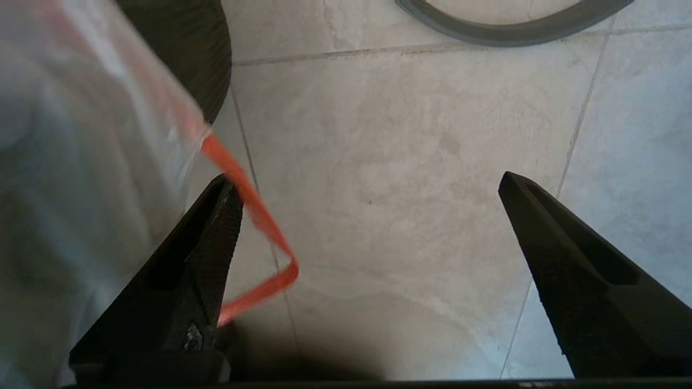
The nearer to the camera, of the point at column 609, row 170 and the point at column 410, row 370, is the point at column 609, row 170.
The point at column 335, row 94 has a depth from the camera of 29.2 cm.
A string stretched from the point at column 440, row 200 to the point at column 609, row 170 would measure 17.2 cm.
Of the two, the point at column 440, row 200 and the point at column 255, row 363, the one nearest the camera is the point at column 440, row 200.
In this image, the depth of the point at column 427, row 161 is roughly 33.2 cm.
